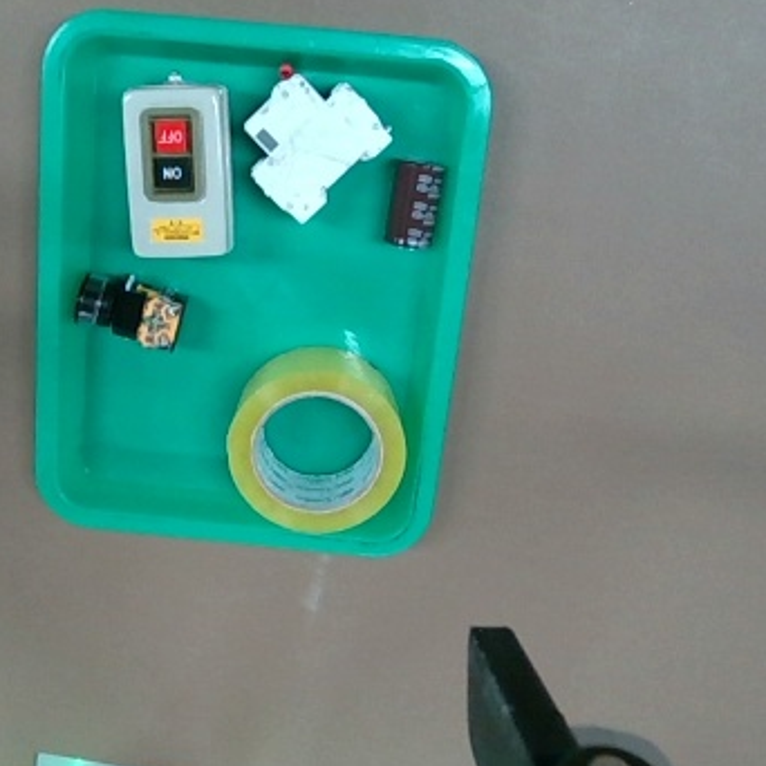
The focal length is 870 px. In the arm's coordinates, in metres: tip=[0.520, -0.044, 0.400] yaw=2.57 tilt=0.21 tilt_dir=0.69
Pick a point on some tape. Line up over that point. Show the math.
Tape: at (384, 466)
Going straight down, the gripper lands at: (294, 235)
Offset right in the image ≈ 0.056 m
Offset up in the image ≈ -0.137 m
Image right, in the arm's axes = (cos(yaw), sin(yaw)) = (cos(2.57), sin(2.57)) = (-0.841, 0.541)
Image up, in the arm's axes = (-sin(yaw), cos(yaw)) = (-0.541, -0.841)
Move = offset right × image right + offset up × image up = 0.056 × (-0.841, 0.541) + (-0.137) × (-0.541, -0.841) = (0.027, 0.146) m
New position = tip + move = (0.520, -0.044) + (0.027, 0.146) = (0.547, 0.102) m
Distance to move = √(0.027² + 0.146²) = 0.148 m
Lined up to begin with (within 0.02 m)? 0.148 ≥ 0.02, so no
